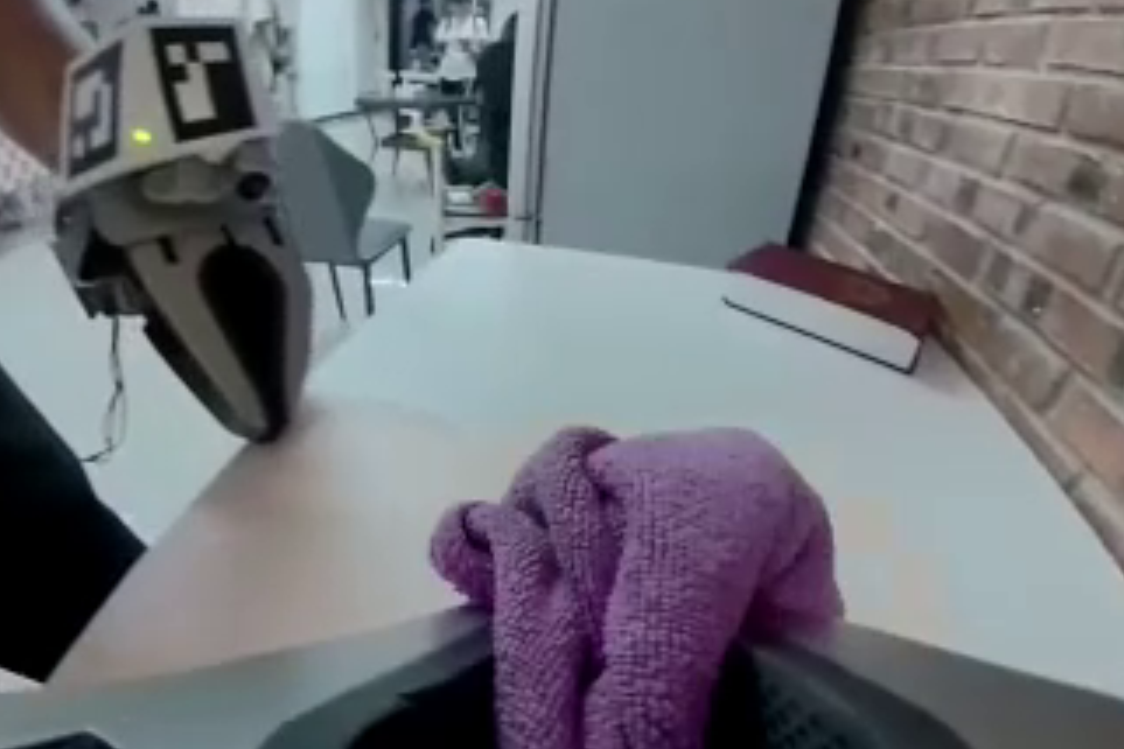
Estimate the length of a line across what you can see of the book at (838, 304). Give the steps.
Actual size ≈ 21.2 cm
Opposite edges: (734, 266), (921, 335)
Size in the image = √((921 - 734)² + (335 - 266)²) = 199 px
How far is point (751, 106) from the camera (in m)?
0.914
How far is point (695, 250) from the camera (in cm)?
104.9
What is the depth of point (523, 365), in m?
0.432
